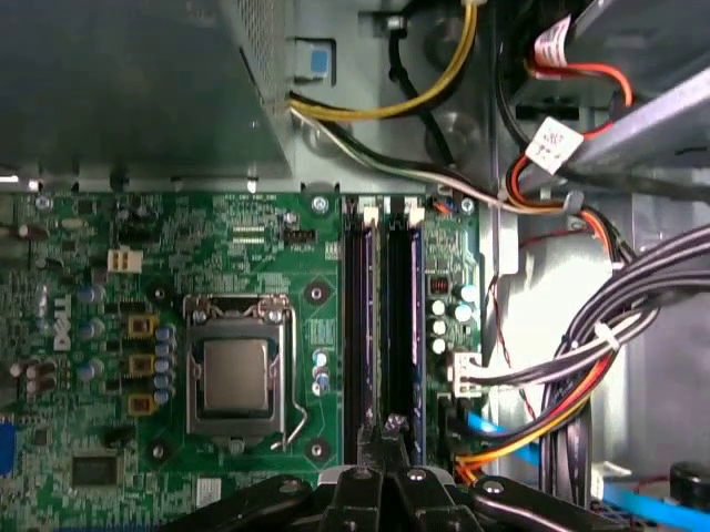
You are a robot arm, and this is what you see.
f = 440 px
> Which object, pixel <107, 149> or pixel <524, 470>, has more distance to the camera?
Pixel <524, 470> is the more distant one.
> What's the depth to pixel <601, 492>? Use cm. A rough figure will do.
Close to 18 centimetres.
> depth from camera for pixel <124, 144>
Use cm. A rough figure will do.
17 centimetres from the camera.
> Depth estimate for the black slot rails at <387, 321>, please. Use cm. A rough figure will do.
About 21 centimetres from the camera.
